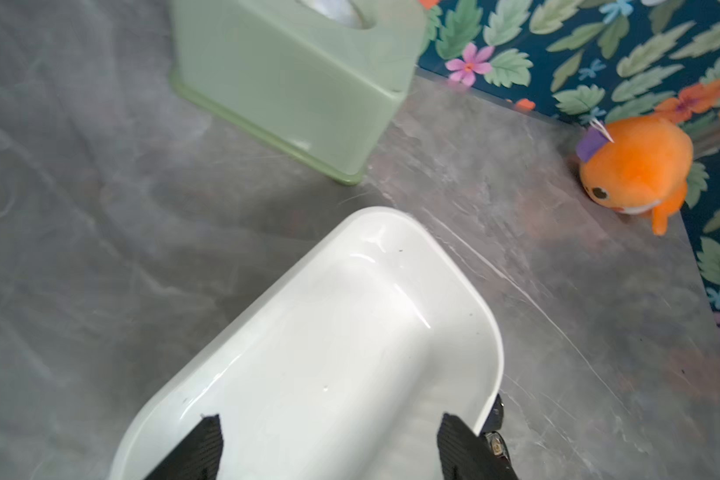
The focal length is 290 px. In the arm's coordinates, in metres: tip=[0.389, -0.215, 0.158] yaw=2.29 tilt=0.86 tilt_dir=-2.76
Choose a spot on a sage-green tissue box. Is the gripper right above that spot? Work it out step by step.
Sage-green tissue box: pixel (304, 79)
Going straight down, the gripper lands at: (269, 396)
Gap right in the image ≈ -0.002 m
Gap up in the image ≈ 0.203 m
Image right, in the arm's axes = (cos(yaw), sin(yaw)) = (cos(2.29), sin(2.29)) = (-0.659, 0.752)
Image up, in the arm's axes = (-sin(yaw), cos(yaw)) = (-0.752, -0.659)
Move = gap right × image right + gap up × image up = -0.002 × (-0.659, 0.752) + 0.203 × (-0.752, -0.659) = (-0.151, -0.135) m
Goal = tip + move = (0.389, -0.215) + (-0.151, -0.135) = (0.238, -0.350) m
Length of the move = √((-0.151)² + (-0.135)²) = 0.203 m
Lined up (within 0.02 m)? 0.203 ≥ 0.02, so no
